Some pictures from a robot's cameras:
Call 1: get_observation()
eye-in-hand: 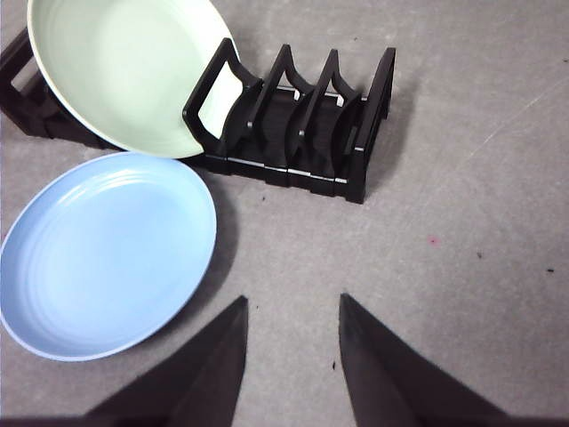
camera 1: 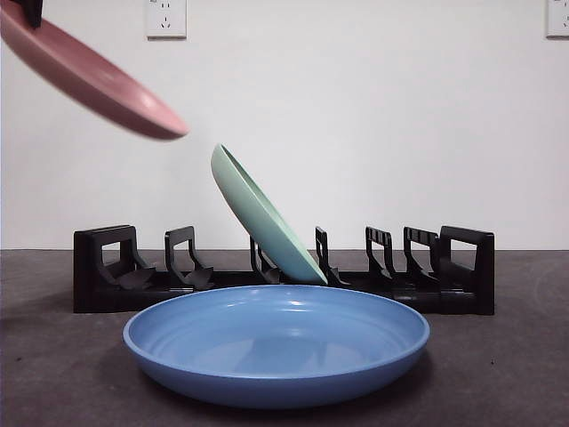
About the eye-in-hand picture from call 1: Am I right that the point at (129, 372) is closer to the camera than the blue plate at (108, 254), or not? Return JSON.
{"answer": true}
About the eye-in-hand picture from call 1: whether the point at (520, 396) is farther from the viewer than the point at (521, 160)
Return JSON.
{"answer": false}
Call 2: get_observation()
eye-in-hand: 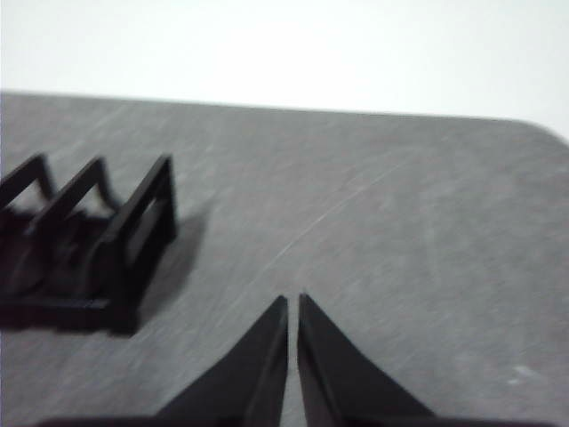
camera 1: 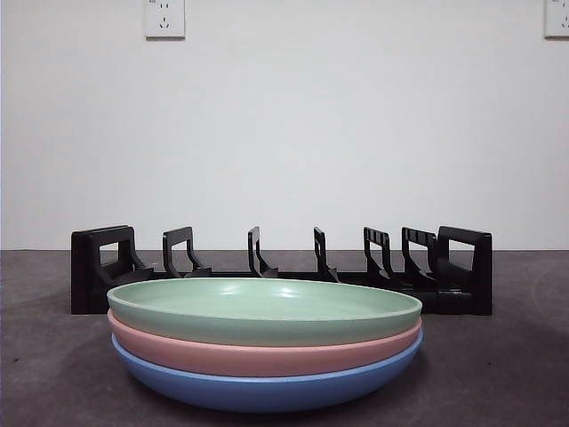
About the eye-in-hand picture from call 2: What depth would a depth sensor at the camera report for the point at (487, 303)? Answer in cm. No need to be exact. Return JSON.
{"answer_cm": 31}
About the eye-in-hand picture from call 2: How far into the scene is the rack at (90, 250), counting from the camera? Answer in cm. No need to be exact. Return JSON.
{"answer_cm": 30}
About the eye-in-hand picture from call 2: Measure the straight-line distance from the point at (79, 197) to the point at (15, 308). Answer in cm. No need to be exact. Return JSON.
{"answer_cm": 8}
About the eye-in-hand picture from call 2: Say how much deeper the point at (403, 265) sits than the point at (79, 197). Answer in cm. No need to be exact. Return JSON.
{"answer_cm": 6}
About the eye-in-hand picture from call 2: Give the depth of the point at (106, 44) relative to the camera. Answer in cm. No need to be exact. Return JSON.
{"answer_cm": 66}
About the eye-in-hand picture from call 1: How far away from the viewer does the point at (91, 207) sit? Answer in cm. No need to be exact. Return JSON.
{"answer_cm": 39}
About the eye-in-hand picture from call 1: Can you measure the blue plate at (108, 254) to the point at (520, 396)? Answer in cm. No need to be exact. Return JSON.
{"answer_cm": 35}
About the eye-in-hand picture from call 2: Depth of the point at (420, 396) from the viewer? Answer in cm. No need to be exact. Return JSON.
{"answer_cm": 24}
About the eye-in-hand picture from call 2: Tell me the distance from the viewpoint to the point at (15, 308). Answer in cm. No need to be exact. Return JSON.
{"answer_cm": 26}
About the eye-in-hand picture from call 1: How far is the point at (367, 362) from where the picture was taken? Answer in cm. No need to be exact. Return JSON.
{"answer_cm": 9}
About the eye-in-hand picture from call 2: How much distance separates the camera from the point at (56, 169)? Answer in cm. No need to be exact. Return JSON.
{"answer_cm": 46}
